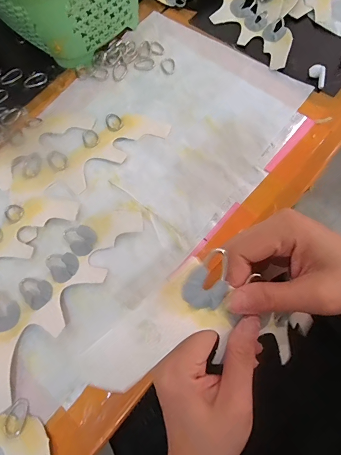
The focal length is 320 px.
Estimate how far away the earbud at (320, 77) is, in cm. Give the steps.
Edges: (319, 64), (319, 90)
True size ≈ 3.4 cm
Apparent size = 90 - 64 = 26 px
Depth = focal length * true size / apparent size = 320 * 3.4 / 26 = 41.8 cm
